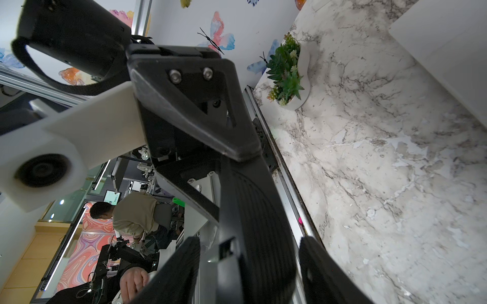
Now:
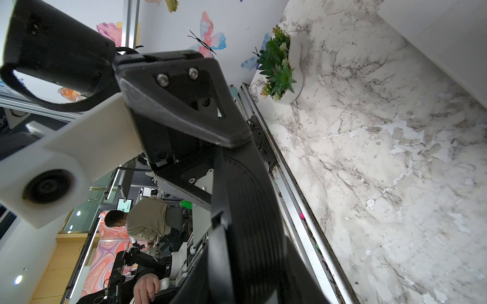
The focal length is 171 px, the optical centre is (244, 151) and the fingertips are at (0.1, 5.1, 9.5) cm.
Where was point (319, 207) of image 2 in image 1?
[319, 213]
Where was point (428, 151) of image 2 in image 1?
[431, 167]
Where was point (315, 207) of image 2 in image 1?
[314, 213]
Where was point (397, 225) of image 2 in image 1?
[396, 236]
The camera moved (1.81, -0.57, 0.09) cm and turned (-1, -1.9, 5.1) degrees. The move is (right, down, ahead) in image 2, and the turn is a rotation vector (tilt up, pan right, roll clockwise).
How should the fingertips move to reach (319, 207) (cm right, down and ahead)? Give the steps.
In image 1: (319, 213)
Lens distortion: small, but non-square pixels can throw off triangulation
Depth: about 28.8 cm
Right of the camera: about 12.7 cm
Down from the camera: about 8.9 cm
Offset = (right, down, depth) - fingertips = (12.7, 8.9, 28.8) - (0.1, 5.1, 9.5) = (12.6, 3.8, 19.3) cm
Between the fingers? no
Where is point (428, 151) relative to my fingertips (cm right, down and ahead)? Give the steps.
In image 1: (431, 167)
Lens distortion: small
With the camera's turn undone = (431, 167) rotated by (1, 1.9, -5.1) degrees = (444, 147)
Disparity in x = 444 - 428 = 16 px
Pixels from centre = 444 - 244 = 200 px
Depth = (focal length * move right - pixels from centre * move ahead) / disparity = (171 * 1.81 - 200 * 0.09) / 16 = (309.51 - 18) / 16 = 291.51 / 16 = 18.2 cm
Right of the camera: about 19.7 cm
Down from the camera: about 0.1 cm
Offset = (right, down, depth) - fingertips = (19.7, 0.1, 18.2) - (0.1, 5.1, 9.5) = (19.6, -5.0, 8.7) cm
Between the fingers? no
